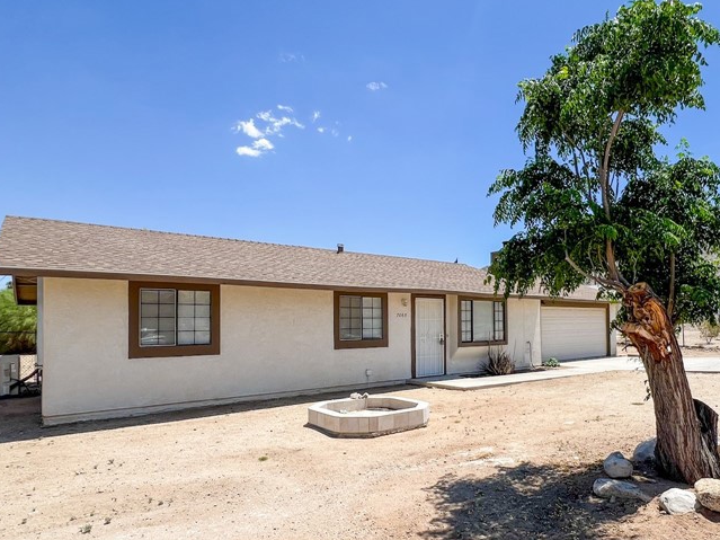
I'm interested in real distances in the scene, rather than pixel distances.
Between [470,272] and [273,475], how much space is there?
41.6 ft

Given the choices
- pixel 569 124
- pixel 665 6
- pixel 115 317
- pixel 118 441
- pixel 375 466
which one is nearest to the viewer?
pixel 665 6

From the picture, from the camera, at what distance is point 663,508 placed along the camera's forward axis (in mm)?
3536

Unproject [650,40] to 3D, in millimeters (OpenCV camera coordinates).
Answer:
(2540, -1989, 3880)

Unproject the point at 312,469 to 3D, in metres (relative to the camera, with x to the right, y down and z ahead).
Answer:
(-0.56, 2.54, 5.85)

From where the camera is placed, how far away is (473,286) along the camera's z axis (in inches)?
563

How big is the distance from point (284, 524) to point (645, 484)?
3.56 meters

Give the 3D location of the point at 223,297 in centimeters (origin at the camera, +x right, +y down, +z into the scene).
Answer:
(-287, 67, 1094)

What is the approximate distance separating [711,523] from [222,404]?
9521 millimetres

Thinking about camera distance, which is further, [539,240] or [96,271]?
[96,271]

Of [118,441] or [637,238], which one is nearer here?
[637,238]

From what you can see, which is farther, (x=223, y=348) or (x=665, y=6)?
(x=223, y=348)

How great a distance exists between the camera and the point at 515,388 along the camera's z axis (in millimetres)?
11433

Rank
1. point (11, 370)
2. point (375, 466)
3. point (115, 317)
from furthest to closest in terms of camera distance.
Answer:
1. point (11, 370)
2. point (115, 317)
3. point (375, 466)

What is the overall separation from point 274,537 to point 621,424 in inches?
213

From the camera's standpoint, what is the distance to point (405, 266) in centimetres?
1540

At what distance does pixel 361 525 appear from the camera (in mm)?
4025

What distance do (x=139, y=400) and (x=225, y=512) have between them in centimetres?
611

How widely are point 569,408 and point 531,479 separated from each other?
4217mm

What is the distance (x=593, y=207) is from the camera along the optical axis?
173 inches

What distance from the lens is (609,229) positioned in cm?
393

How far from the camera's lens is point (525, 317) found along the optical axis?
15486 mm

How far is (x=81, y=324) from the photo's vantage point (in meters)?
9.75
